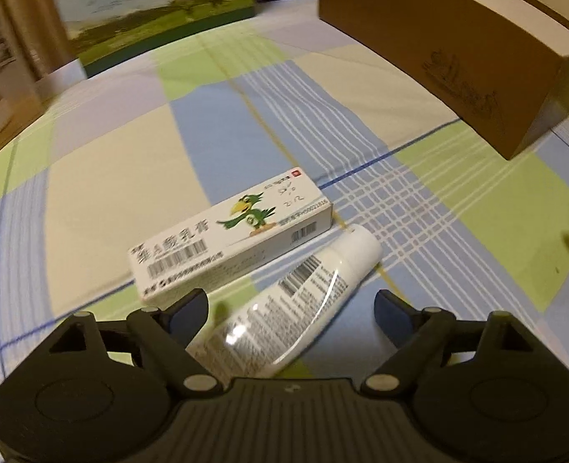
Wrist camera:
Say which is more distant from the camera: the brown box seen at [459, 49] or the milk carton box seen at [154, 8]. milk carton box
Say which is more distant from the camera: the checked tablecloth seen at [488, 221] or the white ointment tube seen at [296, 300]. checked tablecloth
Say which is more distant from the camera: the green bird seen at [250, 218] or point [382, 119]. point [382, 119]
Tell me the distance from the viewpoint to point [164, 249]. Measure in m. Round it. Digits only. 0.17
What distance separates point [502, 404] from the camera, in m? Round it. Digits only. 0.05
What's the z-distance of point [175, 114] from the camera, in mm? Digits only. 273
